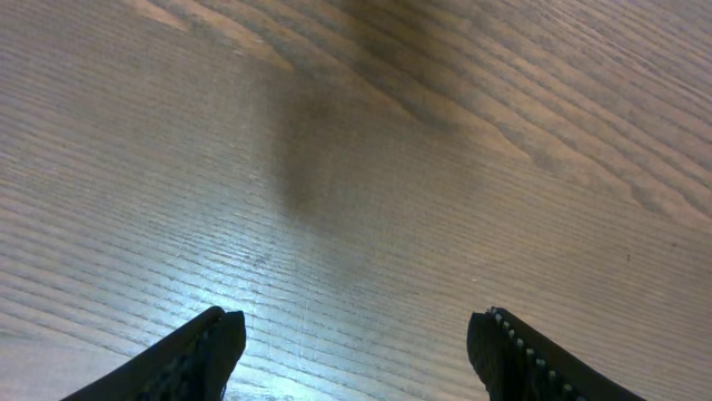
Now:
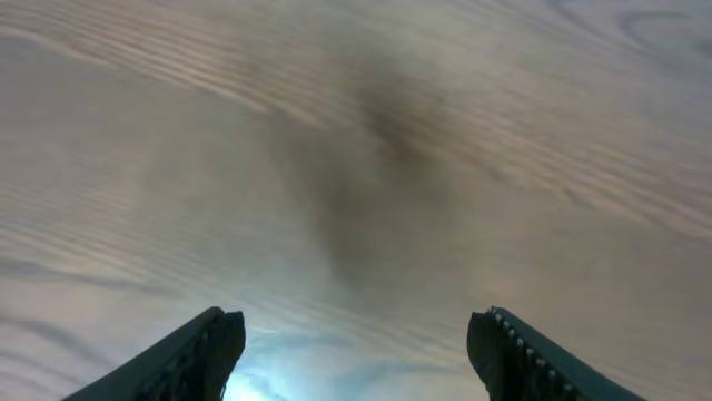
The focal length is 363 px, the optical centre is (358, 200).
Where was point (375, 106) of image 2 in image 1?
[373, 31]
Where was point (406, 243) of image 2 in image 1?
[404, 263]
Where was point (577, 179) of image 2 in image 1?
[653, 172]
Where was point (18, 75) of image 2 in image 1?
out of view
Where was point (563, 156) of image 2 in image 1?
[642, 135]
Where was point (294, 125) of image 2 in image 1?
[231, 58]
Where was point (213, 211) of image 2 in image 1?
[91, 209]
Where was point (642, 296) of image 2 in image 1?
[694, 331]
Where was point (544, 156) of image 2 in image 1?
[616, 134]
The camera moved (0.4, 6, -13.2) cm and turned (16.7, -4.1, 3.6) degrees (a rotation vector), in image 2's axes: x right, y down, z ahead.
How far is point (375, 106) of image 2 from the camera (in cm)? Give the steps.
Same point in image 1: (373, 31)
Lens distortion: small
With the camera's turn undone = (373, 31) rotated by (-16.7, 4.1, -3.6) degrees = (390, 145)
Parallax in y = 145 - 106 = 39 px
Pixels from centre = 145 - 200 = -55 px
Depth = (focal length × move down - pixels from centre × move ahead) / parallax = (363 × 6 - (-55) × (-13.2)) / 39 = (2178 - 726) / 39 = 1452 / 39 = 37.2 cm
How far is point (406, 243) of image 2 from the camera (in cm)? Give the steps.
Same point in image 1: (404, 263)
Lens distortion: small
With the camera's turn undone = (404, 263) rotated by (-16.7, 4.1, -3.6) degrees = (445, 379)
Parallax in y = 379 - 243 = 136 px
Pixels from centre = 379 - 200 = 179 px
Depth = (focal length × move down - pixels from centre × move ahead) / parallax = (363 × 6 - 179 × (-13.2)) / 136 = (2178 - (-2362.8)) / 136 = 4540.8 / 136 = 33.4 cm
